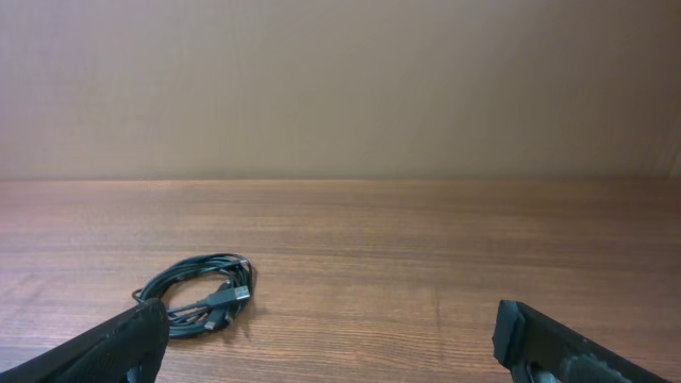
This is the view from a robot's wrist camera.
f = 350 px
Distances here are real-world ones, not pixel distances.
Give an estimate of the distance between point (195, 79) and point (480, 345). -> 580 millimeters
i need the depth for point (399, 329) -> 322 millimeters
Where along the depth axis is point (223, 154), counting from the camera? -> 656 millimeters
